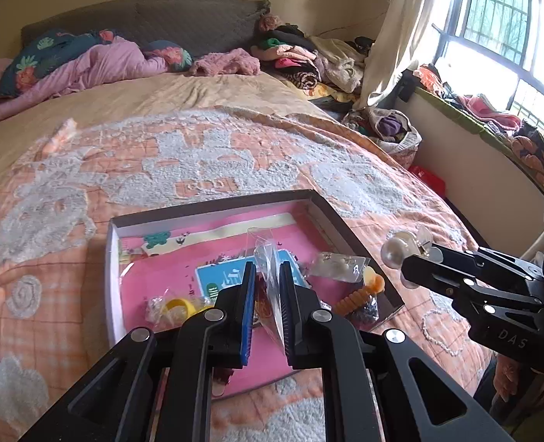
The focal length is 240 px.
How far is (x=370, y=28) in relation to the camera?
4.738ft

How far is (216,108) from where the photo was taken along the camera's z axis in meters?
0.662

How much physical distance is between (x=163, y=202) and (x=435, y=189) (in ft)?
5.686

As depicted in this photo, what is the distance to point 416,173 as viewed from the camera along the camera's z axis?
1489 mm

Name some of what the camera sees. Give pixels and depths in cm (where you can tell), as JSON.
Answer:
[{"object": "barred window", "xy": [498, 24]}, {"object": "tray", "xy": [205, 208], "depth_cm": 30.9}, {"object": "yellow ring", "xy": [179, 309]}, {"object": "clear plastic bag", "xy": [268, 276]}, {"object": "blue card", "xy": [228, 280]}]

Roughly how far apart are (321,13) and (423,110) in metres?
1.306

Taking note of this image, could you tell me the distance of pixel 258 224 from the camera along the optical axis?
34.0cm

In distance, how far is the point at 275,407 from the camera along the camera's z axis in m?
0.173

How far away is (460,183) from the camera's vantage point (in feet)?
4.196

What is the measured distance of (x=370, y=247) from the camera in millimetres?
343

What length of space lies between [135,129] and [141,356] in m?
0.611

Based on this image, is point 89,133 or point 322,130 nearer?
point 89,133

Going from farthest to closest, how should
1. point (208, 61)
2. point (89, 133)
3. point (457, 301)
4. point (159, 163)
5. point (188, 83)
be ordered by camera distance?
point (208, 61)
point (188, 83)
point (89, 133)
point (159, 163)
point (457, 301)

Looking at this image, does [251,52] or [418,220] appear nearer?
[418,220]

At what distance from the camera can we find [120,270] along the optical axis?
0.782 feet

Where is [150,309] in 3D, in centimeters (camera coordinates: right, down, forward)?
(-12.2, 9.0, 20.7)

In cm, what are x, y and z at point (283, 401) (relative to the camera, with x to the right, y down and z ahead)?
(1.2, 17.2, 18.0)

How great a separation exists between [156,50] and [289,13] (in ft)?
4.309
